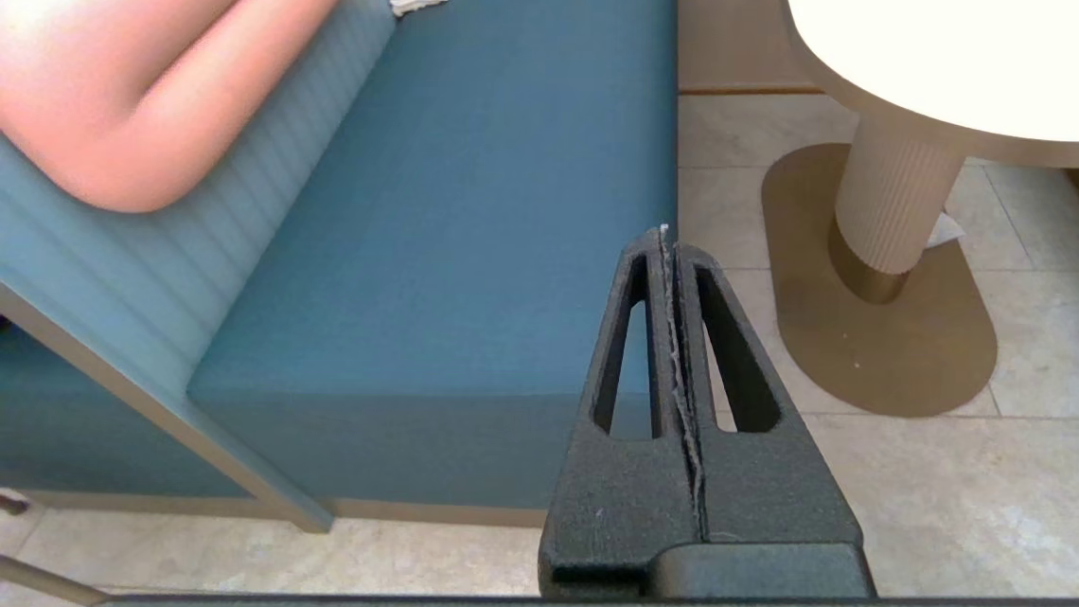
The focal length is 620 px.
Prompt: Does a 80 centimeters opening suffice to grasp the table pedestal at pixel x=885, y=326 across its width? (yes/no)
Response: yes

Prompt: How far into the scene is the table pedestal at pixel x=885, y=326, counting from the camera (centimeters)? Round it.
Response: 112

